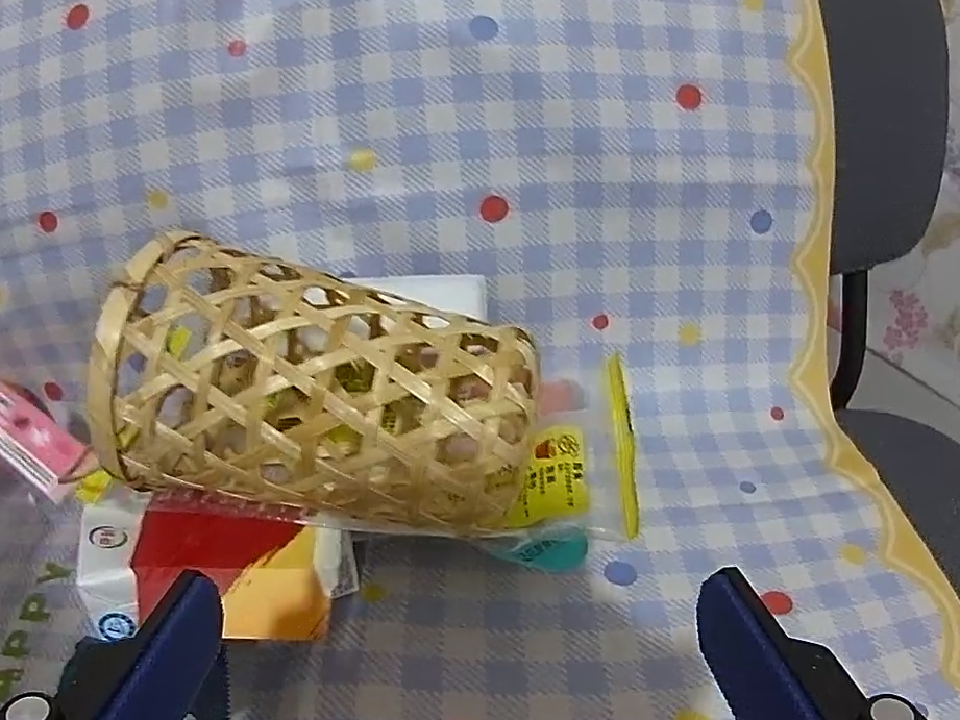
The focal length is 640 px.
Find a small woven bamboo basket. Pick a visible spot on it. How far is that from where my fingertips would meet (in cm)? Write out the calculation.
Where the fingertips would meet: at (462, 582), depth ≈ 12.9 cm
Small woven bamboo basket: at (255, 378), depth ≈ 17.8 cm
Ahead = object depth − fingertip depth = 17.8 − 12.9 = 4.9 cm
Right of the fingertips ≈ -5.9 cm
Down from the fingertips ≈ -4.4 cm
Total distance = √(ahead² + right² + down²) = √(4.9² + (-5.9)² + (-4.4)²) = 8.8 cm
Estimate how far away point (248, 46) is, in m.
0.28
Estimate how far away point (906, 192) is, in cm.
32.9
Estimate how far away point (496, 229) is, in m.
0.34
